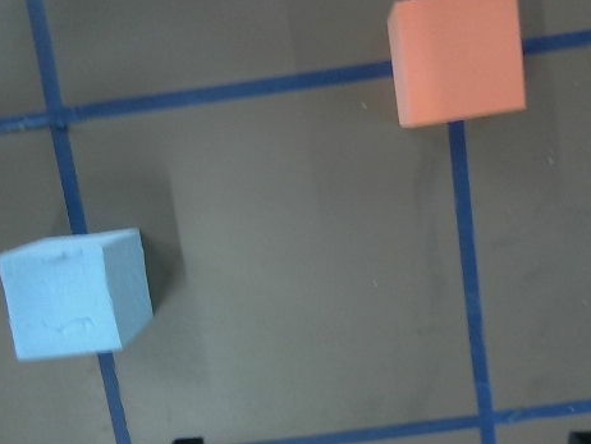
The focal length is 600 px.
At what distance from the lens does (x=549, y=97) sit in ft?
1.222

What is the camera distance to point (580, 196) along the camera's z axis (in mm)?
381

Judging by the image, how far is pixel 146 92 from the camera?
0.395m

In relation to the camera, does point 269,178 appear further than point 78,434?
No

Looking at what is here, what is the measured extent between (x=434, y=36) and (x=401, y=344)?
8.18 inches

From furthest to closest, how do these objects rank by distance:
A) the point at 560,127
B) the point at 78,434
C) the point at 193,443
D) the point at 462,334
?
the point at 78,434 → the point at 462,334 → the point at 560,127 → the point at 193,443

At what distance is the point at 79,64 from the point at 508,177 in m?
0.287

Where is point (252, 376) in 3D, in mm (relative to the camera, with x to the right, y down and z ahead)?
(-30, 109, 421)

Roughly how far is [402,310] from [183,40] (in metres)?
0.228

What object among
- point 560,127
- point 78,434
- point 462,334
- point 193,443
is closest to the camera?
point 193,443

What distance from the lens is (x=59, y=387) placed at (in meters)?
0.434

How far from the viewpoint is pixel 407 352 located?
0.409 meters

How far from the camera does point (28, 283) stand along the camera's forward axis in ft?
1.167

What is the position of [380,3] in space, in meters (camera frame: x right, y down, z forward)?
(0.053, -0.137, 0.372)

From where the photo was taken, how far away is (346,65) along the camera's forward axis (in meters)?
0.381

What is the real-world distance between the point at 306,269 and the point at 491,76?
0.174m

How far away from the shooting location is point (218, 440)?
1.415 feet

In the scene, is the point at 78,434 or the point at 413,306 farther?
the point at 78,434

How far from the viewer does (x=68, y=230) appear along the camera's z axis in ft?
1.360

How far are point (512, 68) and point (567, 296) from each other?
17.3cm

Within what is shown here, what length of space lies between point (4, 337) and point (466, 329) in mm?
323

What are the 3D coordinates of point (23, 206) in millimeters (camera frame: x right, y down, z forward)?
(-182, -10, 415)
